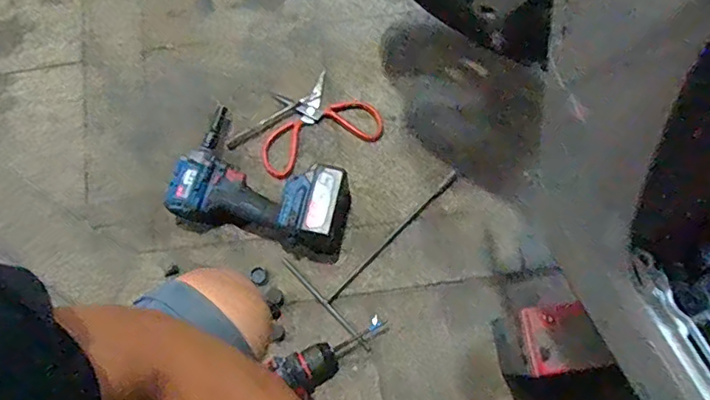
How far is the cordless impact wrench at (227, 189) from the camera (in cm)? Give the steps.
Edges: (178, 158), (341, 243)
Actual size across the line of sight ≈ 26.9 cm
Apparent size = √((341 − 178)² + (243 − 158)²) = 184 px
Focal length ≈ 520 px
Depth = focal length × actual size ÷ apparent size = 520 × 26.9 ÷ 184 = 76.0 cm
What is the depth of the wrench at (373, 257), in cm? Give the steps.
Edges: (283, 264), (457, 175)
Actual size across the line of sight ≈ 29.0 cm
Apparent size = √((457 − 283)² + (264 − 175)²) = 195 px
Depth = focal length × actual size ÷ apparent size = 520 × 29.0 ÷ 195 = 77.3 cm
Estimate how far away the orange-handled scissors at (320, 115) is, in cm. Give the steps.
Edges: (350, 101), (283, 179)
Actual size across the line of sight ≈ 16.3 cm
Apparent size = √((350 − 283)² + (179 − 101)²) = 103 px
Depth = focal length × actual size ÷ apparent size = 520 × 16.3 ÷ 103 = 82.3 cm
